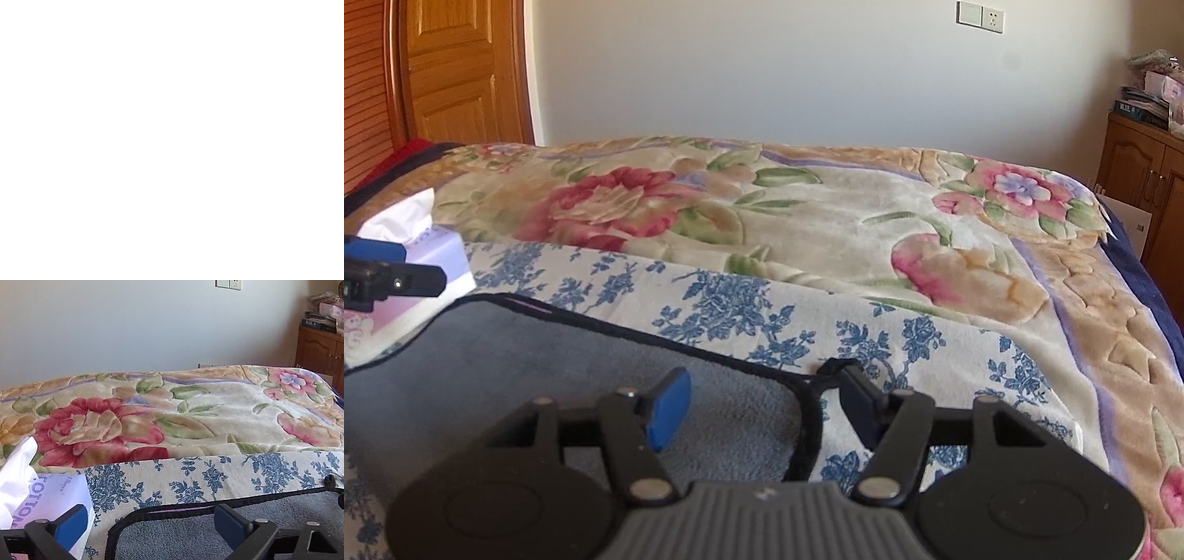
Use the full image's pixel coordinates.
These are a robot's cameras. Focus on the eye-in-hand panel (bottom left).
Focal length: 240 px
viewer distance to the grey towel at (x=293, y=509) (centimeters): 22.8
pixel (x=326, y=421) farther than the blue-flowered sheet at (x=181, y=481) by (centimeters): 23.5
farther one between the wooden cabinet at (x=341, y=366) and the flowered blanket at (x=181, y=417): wooden cabinet
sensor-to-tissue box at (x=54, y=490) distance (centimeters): 17.5
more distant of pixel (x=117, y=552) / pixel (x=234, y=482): pixel (x=234, y=482)
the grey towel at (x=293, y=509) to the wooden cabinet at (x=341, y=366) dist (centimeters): 133.5
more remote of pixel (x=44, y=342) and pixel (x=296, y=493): pixel (x=44, y=342)
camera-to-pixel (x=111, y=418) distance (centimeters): 47.4
